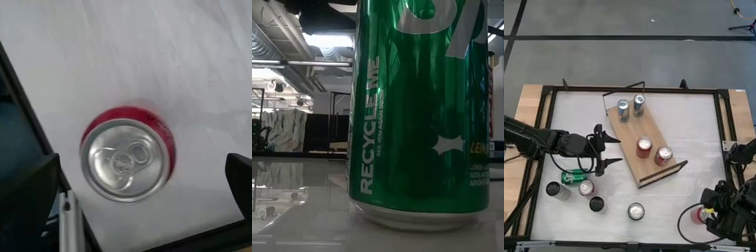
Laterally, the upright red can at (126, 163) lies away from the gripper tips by 0.010m left.
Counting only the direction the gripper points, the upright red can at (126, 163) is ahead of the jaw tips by 0.025m.
